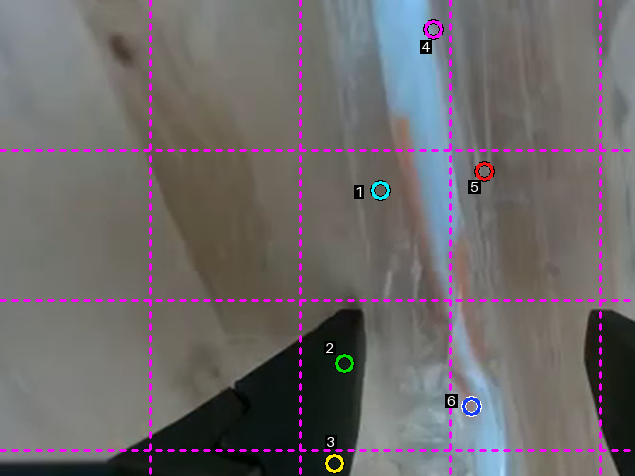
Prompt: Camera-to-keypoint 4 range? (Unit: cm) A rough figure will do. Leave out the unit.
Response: 9

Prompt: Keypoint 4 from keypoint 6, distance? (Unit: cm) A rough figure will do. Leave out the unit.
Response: 8

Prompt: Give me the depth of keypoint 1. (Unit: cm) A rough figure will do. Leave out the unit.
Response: 10

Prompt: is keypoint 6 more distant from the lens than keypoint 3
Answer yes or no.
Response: yes

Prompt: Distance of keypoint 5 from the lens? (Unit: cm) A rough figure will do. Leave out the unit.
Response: 10

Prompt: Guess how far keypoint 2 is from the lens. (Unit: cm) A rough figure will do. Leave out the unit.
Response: 9

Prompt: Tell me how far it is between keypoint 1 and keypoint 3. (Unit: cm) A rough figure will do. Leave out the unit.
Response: 4

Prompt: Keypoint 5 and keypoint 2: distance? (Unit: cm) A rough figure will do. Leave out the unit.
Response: 4

